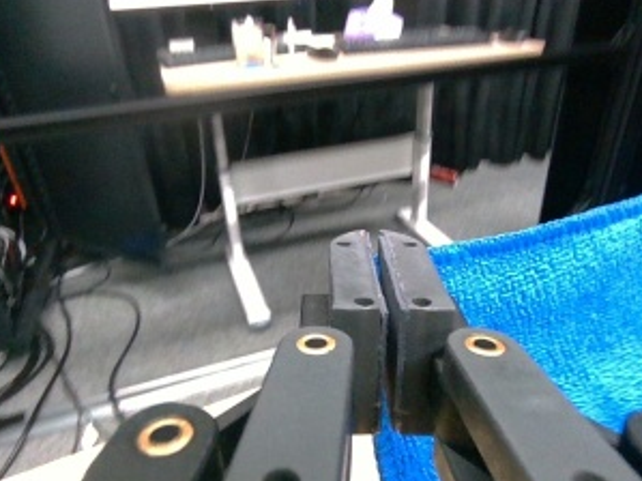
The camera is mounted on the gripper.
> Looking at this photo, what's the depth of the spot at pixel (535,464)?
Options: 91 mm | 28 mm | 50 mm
50 mm
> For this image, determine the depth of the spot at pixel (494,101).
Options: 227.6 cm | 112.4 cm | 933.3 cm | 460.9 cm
227.6 cm
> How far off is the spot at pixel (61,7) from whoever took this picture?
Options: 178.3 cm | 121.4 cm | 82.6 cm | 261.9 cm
121.4 cm
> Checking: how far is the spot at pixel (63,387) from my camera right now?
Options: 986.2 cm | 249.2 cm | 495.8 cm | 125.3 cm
125.3 cm
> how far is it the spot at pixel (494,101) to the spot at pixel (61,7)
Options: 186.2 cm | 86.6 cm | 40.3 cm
186.2 cm
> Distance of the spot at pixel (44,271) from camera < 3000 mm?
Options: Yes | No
Yes
